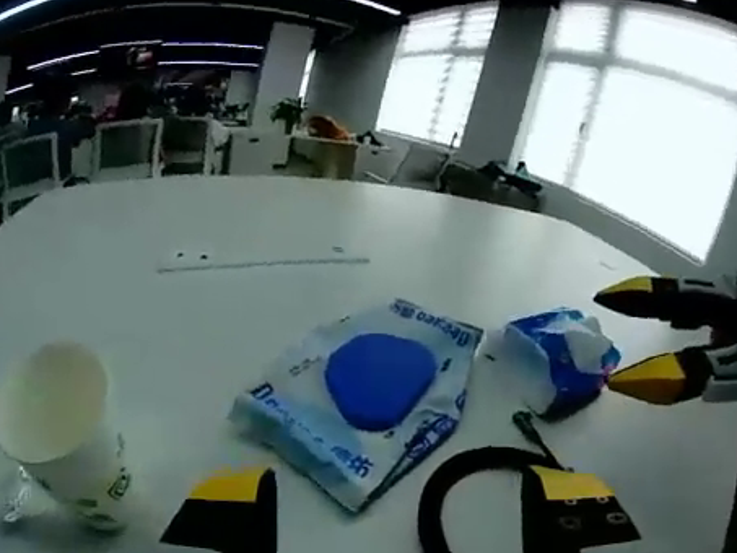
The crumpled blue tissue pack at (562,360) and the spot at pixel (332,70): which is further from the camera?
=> The spot at pixel (332,70) lies farther out.
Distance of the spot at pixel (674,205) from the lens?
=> Close to 143.4 cm.
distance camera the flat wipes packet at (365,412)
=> 22.4 cm or so.
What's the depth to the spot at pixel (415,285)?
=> It's 46.8 cm away.
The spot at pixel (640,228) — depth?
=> Around 164.5 cm.
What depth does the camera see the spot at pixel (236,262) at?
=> I'd estimate 42.2 cm.
